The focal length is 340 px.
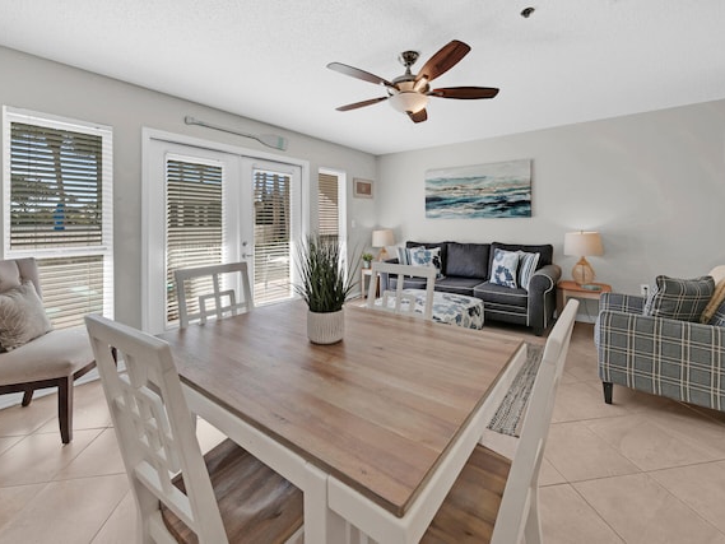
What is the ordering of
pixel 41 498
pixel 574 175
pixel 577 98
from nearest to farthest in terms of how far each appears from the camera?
pixel 41 498
pixel 577 98
pixel 574 175

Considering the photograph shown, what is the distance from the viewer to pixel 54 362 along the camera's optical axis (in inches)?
73.1

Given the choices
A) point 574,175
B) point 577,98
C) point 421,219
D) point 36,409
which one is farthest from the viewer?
point 421,219

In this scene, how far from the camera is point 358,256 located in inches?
218

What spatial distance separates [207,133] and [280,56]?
4.48ft

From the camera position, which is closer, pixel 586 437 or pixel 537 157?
pixel 586 437

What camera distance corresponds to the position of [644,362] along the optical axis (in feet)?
6.58

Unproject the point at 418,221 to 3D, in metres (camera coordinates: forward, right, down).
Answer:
(5.35, 0.90, -0.80)

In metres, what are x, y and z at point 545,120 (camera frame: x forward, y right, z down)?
(3.88, 2.13, -1.76)

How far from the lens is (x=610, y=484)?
4.98ft

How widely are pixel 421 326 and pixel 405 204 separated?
165 inches

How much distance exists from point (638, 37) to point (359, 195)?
3.72 m

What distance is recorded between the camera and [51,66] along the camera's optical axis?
254 centimetres

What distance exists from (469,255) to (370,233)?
1.75 m

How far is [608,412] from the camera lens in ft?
6.90

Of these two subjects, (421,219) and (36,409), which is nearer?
(36,409)

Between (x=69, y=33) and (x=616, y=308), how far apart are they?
4.32 meters

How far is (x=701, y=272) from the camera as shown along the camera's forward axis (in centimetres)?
344

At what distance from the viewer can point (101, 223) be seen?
9.27ft

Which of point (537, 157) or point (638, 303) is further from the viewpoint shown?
point (537, 157)

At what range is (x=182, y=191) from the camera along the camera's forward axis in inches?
132

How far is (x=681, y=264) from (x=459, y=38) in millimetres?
3377

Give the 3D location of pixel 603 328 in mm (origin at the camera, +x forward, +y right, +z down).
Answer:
(2125, 1540, 359)
